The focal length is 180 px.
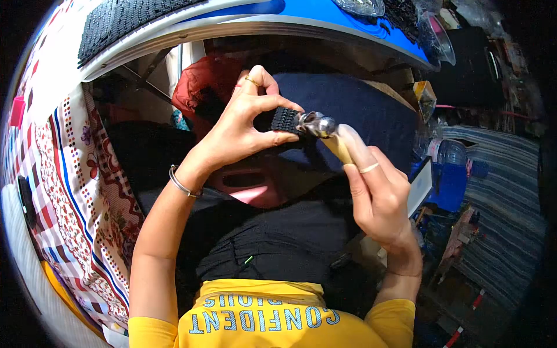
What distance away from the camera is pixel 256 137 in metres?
0.195

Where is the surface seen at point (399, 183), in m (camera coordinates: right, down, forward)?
(0.110, 0.009, 0.138)

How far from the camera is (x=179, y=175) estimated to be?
203 millimetres

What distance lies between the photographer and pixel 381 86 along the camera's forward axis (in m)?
0.250

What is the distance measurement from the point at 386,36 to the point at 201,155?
0.313 metres

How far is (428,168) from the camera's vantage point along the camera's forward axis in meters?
0.738

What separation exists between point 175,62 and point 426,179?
4.527 feet

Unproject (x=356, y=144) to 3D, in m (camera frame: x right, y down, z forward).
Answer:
(0.070, -0.026, 0.149)

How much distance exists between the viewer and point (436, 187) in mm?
770

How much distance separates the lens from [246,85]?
7.32 inches

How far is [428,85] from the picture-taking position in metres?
0.633

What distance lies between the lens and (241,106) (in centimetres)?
17.8

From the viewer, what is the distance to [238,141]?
19.1cm

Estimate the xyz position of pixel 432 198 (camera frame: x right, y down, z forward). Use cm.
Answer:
(91.7, 14.3, 76.9)

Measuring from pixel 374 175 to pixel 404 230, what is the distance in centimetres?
10.2
